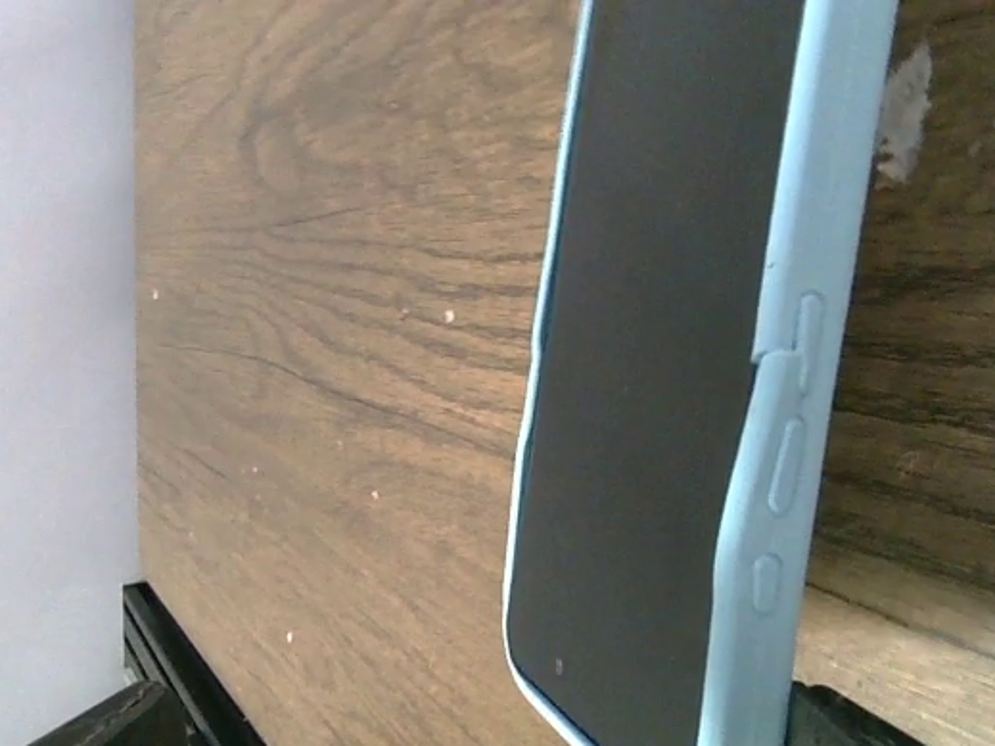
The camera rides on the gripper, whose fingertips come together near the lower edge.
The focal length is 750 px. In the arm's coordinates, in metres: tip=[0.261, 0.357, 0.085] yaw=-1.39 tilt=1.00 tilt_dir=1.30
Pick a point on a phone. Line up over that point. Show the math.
Phone: pixel (721, 133)
Where the gripper would land: (623, 688)
Gap right in the picture ≈ 0.010 m
Gap up in the picture ≈ 0.077 m
Picture right, in the arm's axes = (cos(yaw), sin(yaw)) = (cos(-1.39), sin(-1.39)) = (0.180, -0.984)
Picture up, in the arm's axes = (-sin(yaw), cos(yaw)) = (0.984, 0.180)
Move = gap right × picture right + gap up × picture up = 0.010 × (0.180, -0.984) + 0.077 × (0.984, 0.180) = (0.078, 0.004) m
Target = tip + move = (0.261, 0.357) + (0.078, 0.004) = (0.339, 0.361) m
Distance to move = √(0.078² + 0.004²) = 0.078 m
Lined up before moving (within 0.02 m)? 0.078 ≥ 0.02, so no
